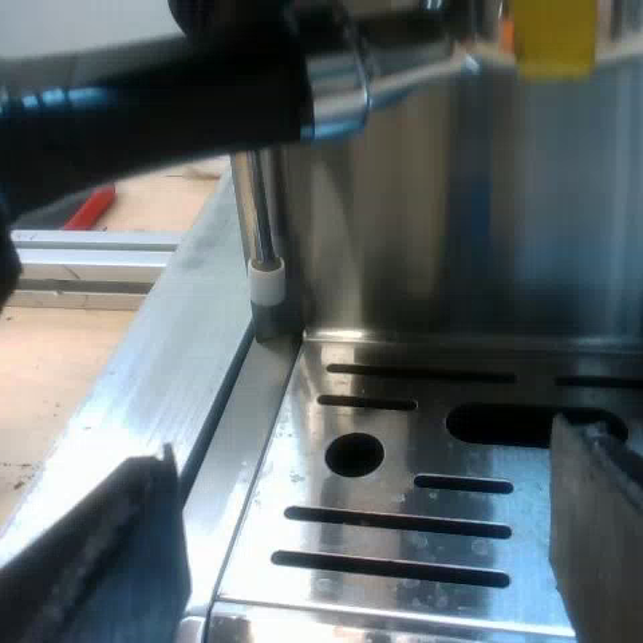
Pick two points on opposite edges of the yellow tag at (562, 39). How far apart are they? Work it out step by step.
Physical size ≈ 1.6 cm
Edges: (513, 39), (595, 39)
Size in the image = 595 - 513 = 82 px
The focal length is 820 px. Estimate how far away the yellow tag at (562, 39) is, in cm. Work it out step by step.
Distance from the camera = focal length * physical size / size in the image = 820 * 1.6 / 82 = 16.0 cm
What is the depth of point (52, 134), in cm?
15.1
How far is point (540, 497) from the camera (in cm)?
24.2
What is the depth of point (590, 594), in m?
0.106
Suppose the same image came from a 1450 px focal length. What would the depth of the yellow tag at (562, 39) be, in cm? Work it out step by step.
Distance from the camera = focal length * physical size / size in the image = 1450 * 1.6 / 82 = 28.3 cm
